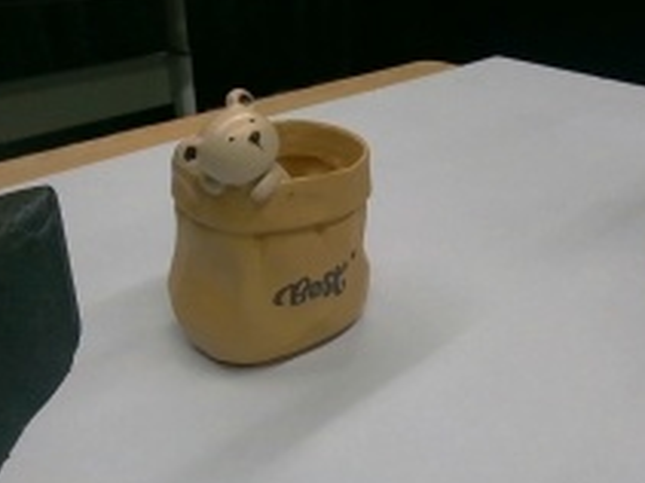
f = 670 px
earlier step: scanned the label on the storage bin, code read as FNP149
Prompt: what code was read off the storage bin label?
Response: it was FNP149

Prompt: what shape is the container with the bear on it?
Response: it's like a rounded, open-topped sack with a thick folded-over rim.

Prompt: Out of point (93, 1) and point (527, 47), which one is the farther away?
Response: point (93, 1)

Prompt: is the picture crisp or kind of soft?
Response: it's kind of soft and a bit blurry, without much fine detail.

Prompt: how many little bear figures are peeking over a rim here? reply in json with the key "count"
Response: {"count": 1}

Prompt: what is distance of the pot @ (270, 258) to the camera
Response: 243 millimeters

